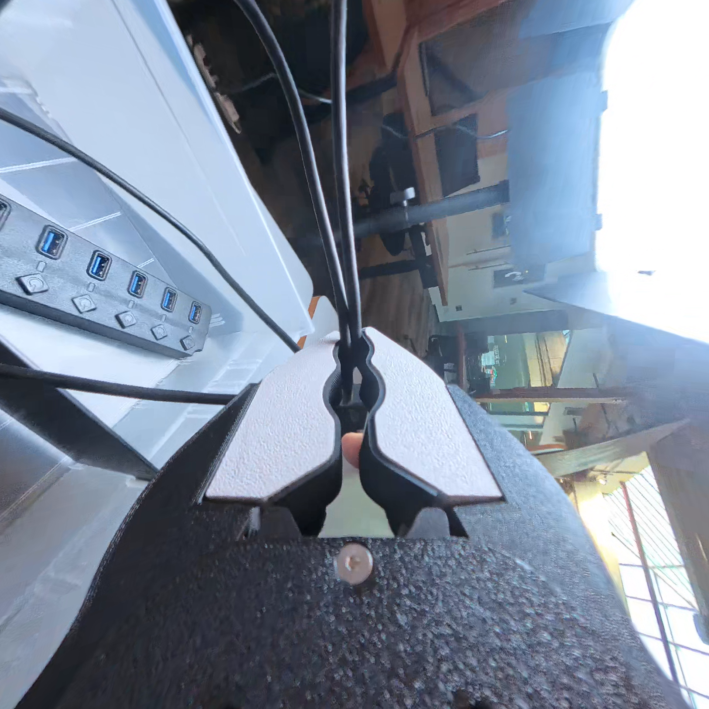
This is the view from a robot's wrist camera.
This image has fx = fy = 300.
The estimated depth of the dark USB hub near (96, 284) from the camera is 17.5 centimetres.
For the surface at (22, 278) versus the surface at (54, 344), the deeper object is the surface at (54, 344).
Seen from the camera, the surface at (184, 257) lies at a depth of 22.5 centimetres.
